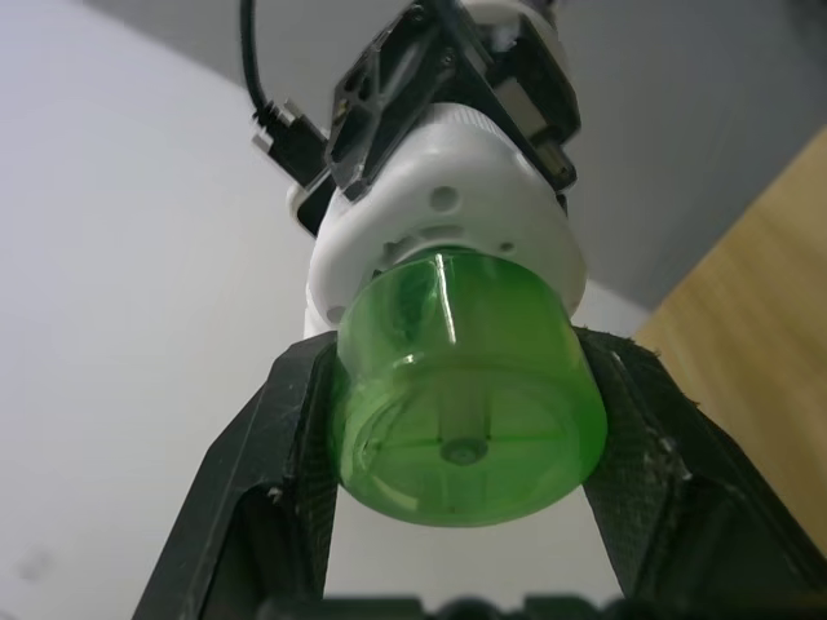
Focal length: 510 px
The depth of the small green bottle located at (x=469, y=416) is 2.8 in.
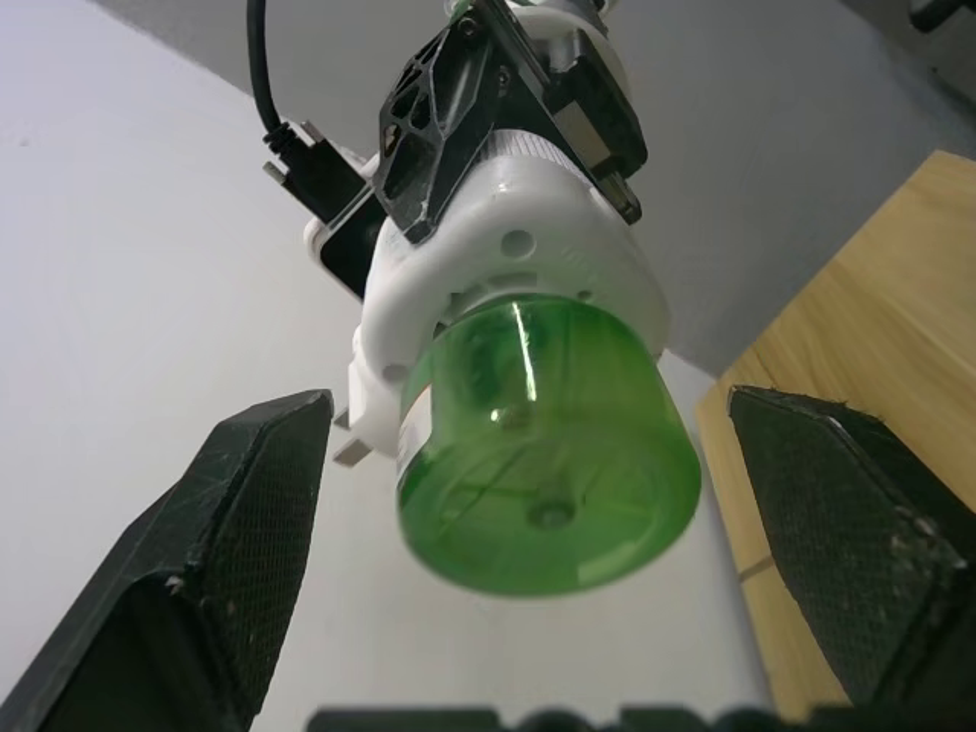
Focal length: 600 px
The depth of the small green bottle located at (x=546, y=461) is 3.4 in.
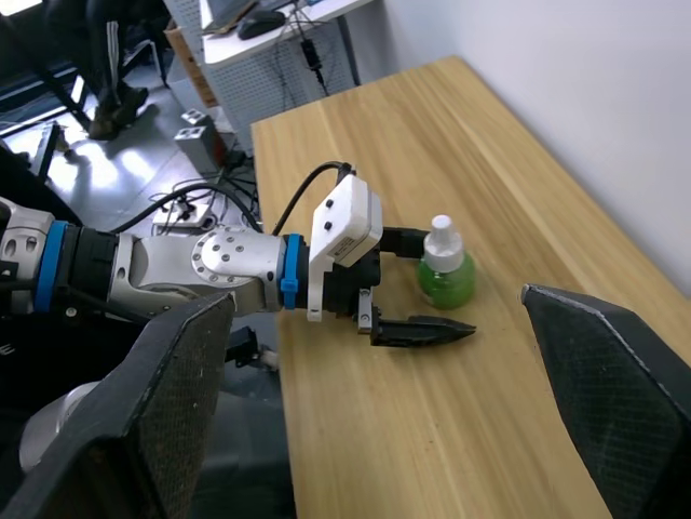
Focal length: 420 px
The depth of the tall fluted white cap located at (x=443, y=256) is 12.0 in.
